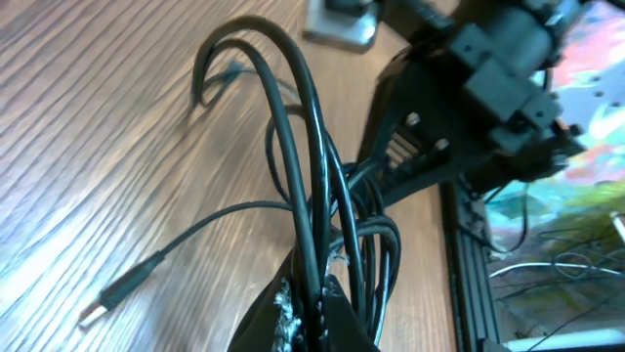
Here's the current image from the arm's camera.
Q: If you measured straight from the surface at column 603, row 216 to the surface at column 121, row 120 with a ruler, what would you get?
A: 169.1 cm
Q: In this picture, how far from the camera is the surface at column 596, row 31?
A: 78.6 cm
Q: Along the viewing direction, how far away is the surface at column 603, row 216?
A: 127.5 cm
